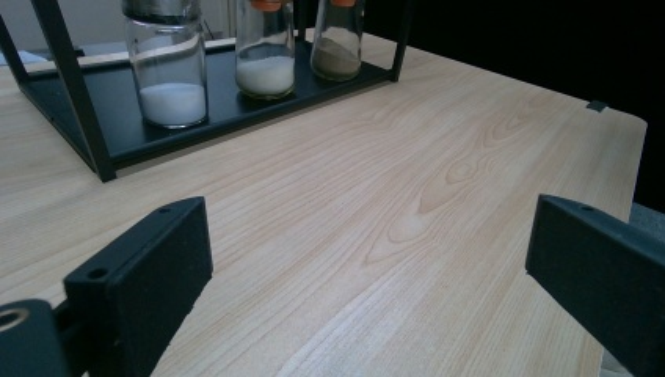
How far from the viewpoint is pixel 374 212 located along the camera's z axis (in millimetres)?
272

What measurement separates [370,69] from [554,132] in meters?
0.275

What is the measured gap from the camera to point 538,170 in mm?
371

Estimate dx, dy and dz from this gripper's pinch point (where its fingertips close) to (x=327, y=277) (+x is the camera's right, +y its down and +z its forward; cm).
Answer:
(-1.3, 4.9, 9.9)

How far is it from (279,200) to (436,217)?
0.420 ft

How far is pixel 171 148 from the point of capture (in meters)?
0.304

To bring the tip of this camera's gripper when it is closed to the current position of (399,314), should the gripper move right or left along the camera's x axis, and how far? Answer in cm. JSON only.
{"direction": "right", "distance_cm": 2.9}

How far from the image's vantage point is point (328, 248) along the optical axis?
0.232 meters

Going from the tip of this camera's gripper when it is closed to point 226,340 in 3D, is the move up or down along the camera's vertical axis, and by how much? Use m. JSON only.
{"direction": "down", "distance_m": 0.069}

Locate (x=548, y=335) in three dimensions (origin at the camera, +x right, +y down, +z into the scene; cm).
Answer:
(12.7, 8.6, 19.7)

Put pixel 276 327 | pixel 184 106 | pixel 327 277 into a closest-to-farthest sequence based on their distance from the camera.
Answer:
pixel 276 327, pixel 327 277, pixel 184 106

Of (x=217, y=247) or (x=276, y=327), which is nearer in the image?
(x=276, y=327)

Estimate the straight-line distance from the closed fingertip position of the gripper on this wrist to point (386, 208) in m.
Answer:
0.171

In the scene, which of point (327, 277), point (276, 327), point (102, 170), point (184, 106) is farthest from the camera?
point (184, 106)

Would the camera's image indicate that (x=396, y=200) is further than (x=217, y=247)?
Yes

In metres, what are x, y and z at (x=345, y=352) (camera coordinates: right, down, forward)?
(0.008, 0.083, 0.172)

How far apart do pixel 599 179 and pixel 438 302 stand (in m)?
0.291

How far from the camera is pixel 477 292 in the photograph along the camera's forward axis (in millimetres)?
217

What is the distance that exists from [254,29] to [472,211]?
271mm

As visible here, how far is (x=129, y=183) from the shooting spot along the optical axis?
26.1cm

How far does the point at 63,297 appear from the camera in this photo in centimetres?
17.6

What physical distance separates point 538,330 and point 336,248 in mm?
131

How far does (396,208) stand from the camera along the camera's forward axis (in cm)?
28.1

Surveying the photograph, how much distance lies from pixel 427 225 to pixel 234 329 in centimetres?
16.3

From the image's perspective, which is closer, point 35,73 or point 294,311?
point 294,311

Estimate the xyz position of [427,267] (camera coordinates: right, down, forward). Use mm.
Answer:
(65, 54, 229)

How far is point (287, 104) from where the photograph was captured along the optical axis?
390mm
